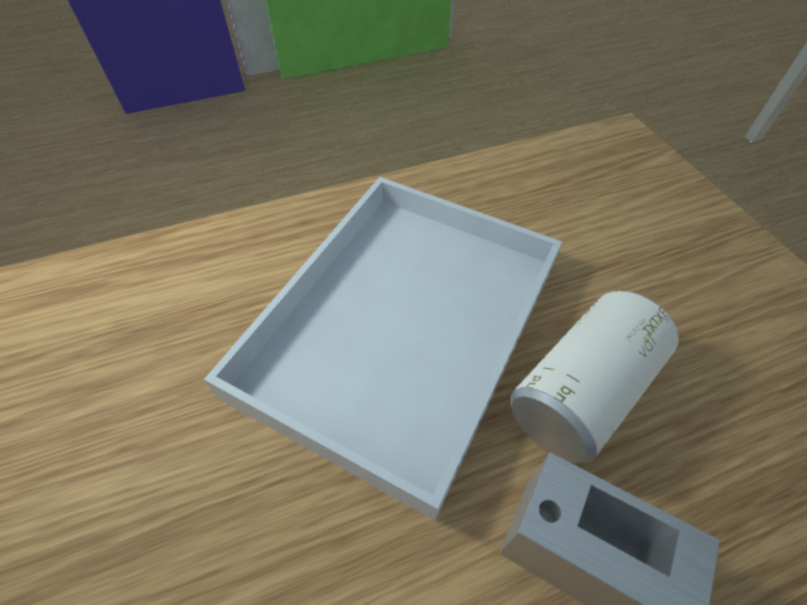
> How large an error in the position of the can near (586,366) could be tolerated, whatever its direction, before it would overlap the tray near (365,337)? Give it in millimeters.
13 mm
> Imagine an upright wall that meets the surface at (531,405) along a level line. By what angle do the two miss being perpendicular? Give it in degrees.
89°
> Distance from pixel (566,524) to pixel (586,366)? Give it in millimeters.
102 mm
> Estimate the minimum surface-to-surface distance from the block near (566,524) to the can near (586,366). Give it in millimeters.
20 mm
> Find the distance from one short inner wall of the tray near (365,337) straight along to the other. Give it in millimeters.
244 mm
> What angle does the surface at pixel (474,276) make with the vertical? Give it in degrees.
90°
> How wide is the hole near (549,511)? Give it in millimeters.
12 mm
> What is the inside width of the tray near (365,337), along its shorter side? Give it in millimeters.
176 mm
